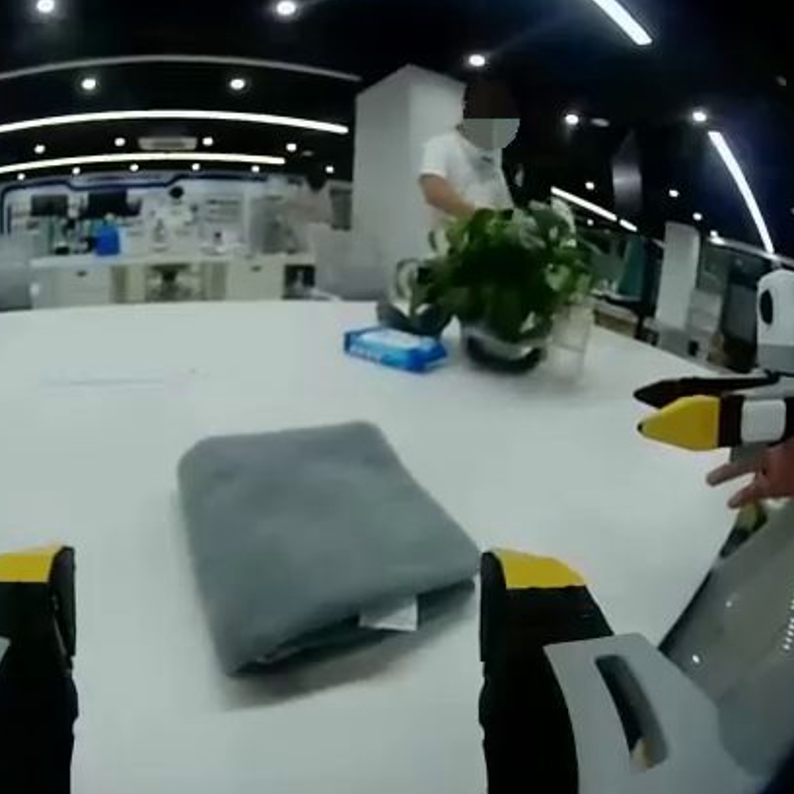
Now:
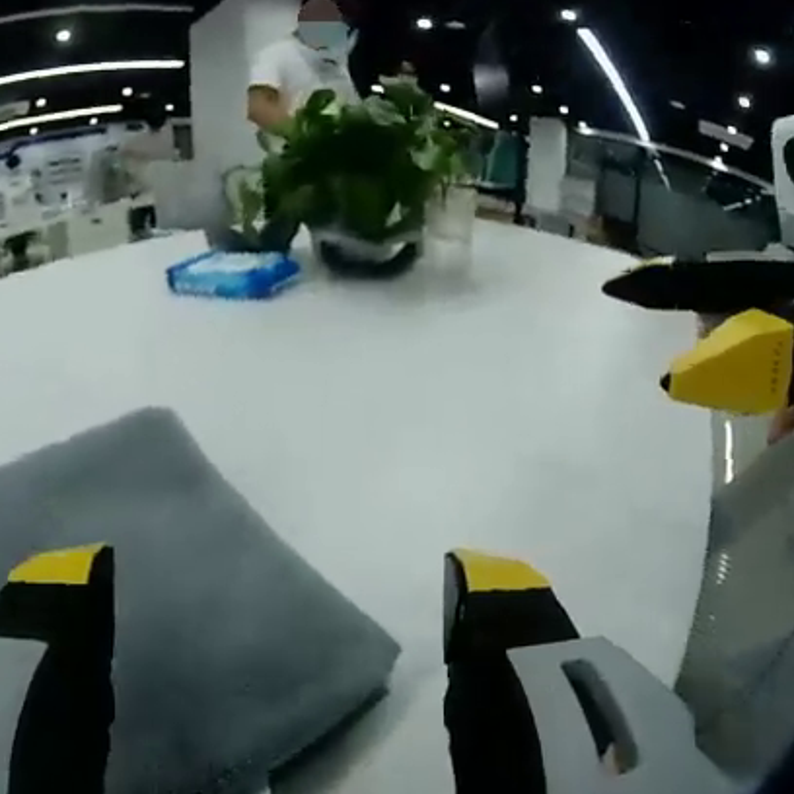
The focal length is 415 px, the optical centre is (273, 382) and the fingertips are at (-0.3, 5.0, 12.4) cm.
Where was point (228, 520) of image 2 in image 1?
[406, 485]
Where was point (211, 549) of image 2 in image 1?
[396, 497]
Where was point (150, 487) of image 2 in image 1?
[364, 461]
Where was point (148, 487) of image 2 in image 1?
[363, 460]
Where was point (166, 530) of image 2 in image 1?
[372, 482]
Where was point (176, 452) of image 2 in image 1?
[379, 447]
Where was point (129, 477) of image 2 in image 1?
[351, 454]
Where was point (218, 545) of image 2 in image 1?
[400, 496]
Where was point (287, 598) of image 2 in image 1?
[434, 523]
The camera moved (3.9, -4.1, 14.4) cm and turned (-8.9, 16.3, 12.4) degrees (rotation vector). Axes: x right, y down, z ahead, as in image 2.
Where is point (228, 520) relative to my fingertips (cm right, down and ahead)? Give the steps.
In image 1: (406, 485)
Lens distortion: small
Without the rotation = (406, 485) rotated by (8.9, -16.3, -12.4) degrees = (294, 399)
Disparity in y = 399 - 520 = -121 px
Pixels from centre = 399 - 382 = 17 px
Depth = (focal length × move down - pixels from centre × move ahead) / disparity = (415 × (-4.1) - 17 × 14.4) / (-121) = (-1701.5 - 244.8) / (-121) = -1946.3 / (-121) = 16.1 cm
Right of the camera ≈ -1.8 cm
Down from the camera ≈ 5.6 cm
From the fingertips = (right, down, depth) - fingertips = (-1.8, 5.6, 16.1) - (-0.3, 5.0, 12.4) = (-1.5, 0.6, 3.7) cm
If I closed now, would that point be between the fingertips? no
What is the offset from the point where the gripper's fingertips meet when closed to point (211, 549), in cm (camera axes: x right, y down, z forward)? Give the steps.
In image 1: (396, 497)
Lens distortion: small
Without the rotation = (396, 497) rotated by (8.9, -16.3, -12.4) degrees = (287, 412)
Disparity in y = 412 - 549 = -137 px
Pixels from centre = 412 - 382 = 30 px
Depth = (focal length × move down - pixels from centre × move ahead) / disparity = (415 × (-4.1) - 30 × 14.4) / (-137) = (-1701.5 - 432) / (-137) = -2133.5 / (-137) = 15.6 cm
Right of the camera ≈ -2.5 cm
Down from the camera ≈ 6.7 cm
From the fingertips = (right, down, depth) - fingertips = (-2.5, 6.7, 15.6) - (-0.3, 5.0, 12.4) = (-2.2, 1.7, 3.2) cm
If I closed now, would that point be between the fingertips? no
